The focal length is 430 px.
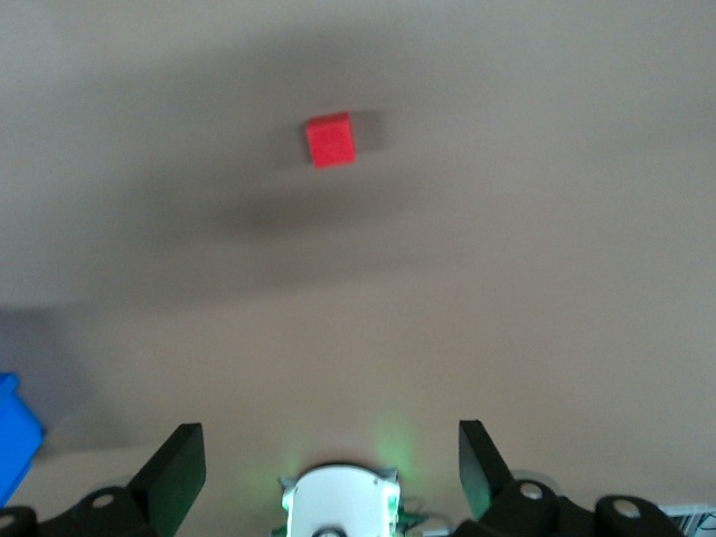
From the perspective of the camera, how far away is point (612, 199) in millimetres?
419

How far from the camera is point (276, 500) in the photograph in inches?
28.45

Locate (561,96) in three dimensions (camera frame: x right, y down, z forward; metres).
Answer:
(0.171, -0.148, 0.367)

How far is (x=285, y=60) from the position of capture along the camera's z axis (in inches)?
13.91

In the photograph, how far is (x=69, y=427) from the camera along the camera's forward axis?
0.619 meters

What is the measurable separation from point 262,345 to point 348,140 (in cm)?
28.2

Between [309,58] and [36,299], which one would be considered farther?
[36,299]

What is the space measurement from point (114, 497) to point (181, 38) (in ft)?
1.149

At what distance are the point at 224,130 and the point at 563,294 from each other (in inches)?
15.43

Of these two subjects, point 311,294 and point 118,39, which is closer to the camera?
point 118,39

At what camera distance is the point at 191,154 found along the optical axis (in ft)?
1.303

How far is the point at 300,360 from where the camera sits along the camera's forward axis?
0.541 metres

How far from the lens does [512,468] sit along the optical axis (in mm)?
665

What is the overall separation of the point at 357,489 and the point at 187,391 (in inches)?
11.13

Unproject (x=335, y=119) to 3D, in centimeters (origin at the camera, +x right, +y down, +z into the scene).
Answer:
(-2.2, -12.7, 36.3)

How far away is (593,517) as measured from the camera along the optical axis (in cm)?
10.0

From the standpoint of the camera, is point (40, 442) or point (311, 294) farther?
point (40, 442)

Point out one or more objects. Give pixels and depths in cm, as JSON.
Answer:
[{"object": "red cube", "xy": [330, 140], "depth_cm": 35.9}]
